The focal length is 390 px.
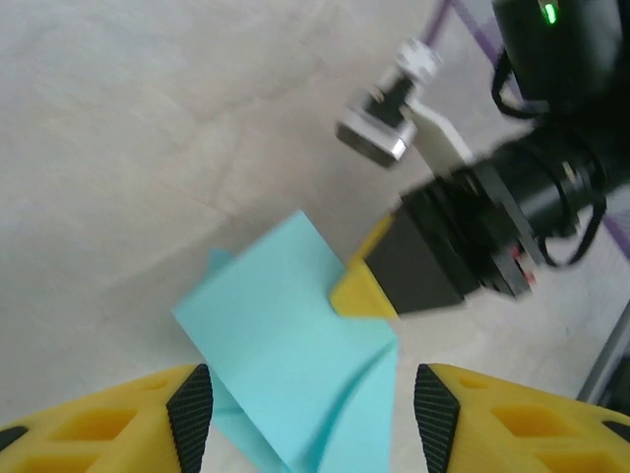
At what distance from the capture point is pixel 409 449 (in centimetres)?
25.8

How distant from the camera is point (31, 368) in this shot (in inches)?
7.14

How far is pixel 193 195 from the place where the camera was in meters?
0.255

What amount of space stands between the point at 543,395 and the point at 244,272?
15.4 centimetres

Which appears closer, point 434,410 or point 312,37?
point 434,410

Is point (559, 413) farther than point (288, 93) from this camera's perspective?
No

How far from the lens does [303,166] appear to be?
310mm

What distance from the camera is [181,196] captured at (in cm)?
25.1

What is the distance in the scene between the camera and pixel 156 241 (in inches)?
9.13

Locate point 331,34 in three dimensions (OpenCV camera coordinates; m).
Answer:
(0.023, -0.209, 0.397)

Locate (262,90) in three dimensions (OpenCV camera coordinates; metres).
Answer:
(-0.039, -0.123, 0.321)

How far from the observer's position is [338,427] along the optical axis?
0.203 meters

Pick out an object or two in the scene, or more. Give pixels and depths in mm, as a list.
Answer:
- paper [285, 345]: 205 mm

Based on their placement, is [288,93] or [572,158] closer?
[572,158]

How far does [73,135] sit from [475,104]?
0.447 metres

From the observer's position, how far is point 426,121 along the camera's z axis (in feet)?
0.660

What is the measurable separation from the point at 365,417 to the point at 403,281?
0.080 metres

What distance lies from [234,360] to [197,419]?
10.9cm
